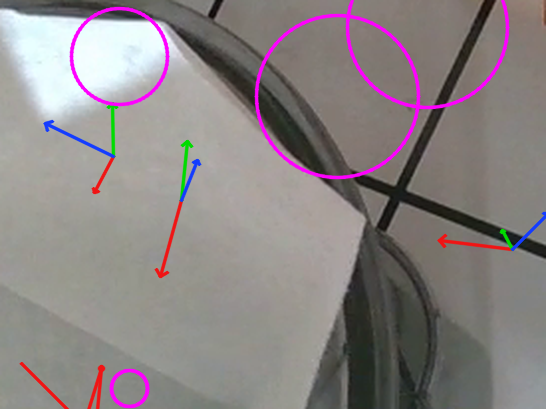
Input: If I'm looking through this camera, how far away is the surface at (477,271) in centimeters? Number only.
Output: 24.5
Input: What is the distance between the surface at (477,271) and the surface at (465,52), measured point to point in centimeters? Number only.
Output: 7.4
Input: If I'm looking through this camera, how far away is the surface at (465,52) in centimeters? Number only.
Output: 26.6
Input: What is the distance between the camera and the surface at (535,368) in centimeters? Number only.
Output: 23.0
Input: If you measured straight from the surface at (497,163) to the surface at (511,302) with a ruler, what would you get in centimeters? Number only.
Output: 4.5
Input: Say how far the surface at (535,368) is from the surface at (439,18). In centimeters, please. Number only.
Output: 12.1
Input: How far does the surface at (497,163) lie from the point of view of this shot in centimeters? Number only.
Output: 25.2
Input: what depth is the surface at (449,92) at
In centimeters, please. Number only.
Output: 26.5
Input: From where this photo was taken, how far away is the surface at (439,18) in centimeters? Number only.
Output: 27.3
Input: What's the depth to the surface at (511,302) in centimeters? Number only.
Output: 23.8
